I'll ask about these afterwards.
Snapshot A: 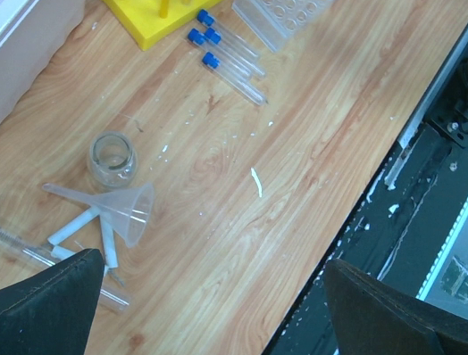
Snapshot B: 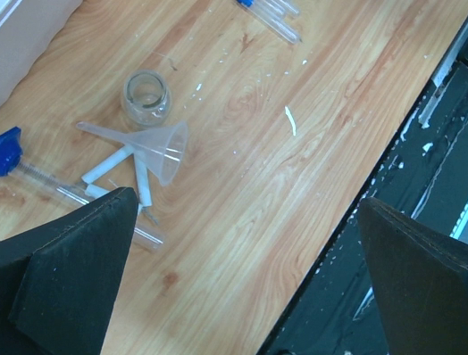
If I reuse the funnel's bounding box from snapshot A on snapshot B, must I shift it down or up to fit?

up

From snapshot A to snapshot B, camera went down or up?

down

